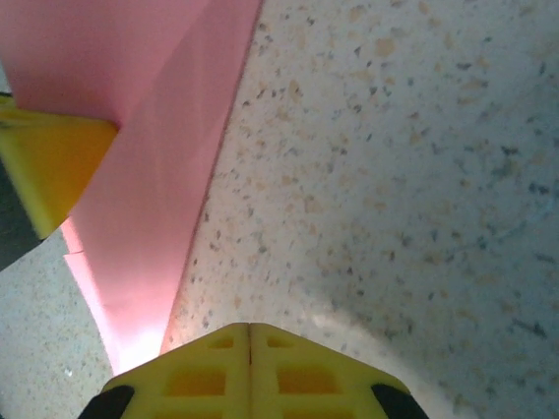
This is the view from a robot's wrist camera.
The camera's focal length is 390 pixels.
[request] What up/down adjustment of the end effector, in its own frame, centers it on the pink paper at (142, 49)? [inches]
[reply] 2.4 inches up
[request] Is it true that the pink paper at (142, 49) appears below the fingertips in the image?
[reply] no
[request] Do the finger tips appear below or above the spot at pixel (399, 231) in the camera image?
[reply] below
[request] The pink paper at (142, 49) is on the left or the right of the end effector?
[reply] left
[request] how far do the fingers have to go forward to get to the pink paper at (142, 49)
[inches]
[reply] approximately 2.4 inches
